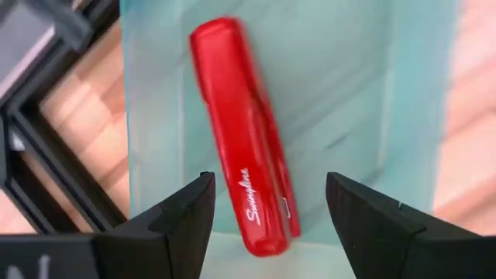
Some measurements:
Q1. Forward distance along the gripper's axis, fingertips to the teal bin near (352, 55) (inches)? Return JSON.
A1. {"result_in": 4.3}

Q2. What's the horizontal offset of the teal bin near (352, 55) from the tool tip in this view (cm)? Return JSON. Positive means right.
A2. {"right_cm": 6.9}

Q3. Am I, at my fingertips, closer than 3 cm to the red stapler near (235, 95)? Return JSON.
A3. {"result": false}

